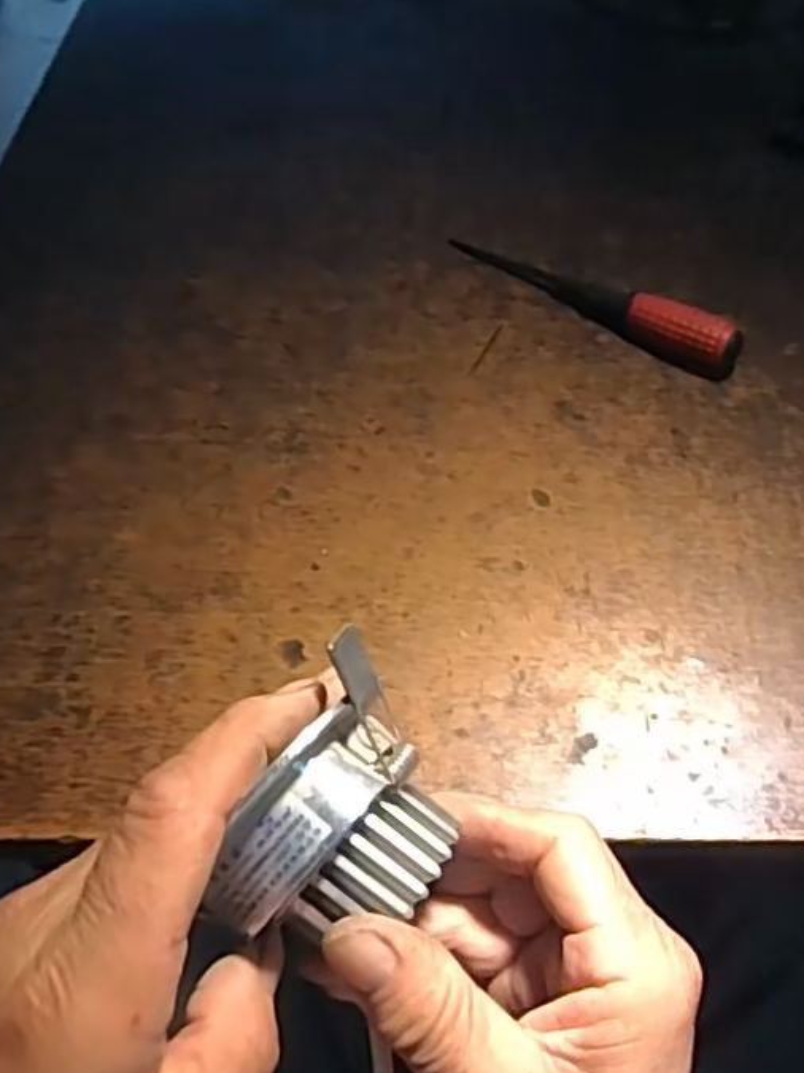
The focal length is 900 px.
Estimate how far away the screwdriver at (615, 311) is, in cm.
46.6
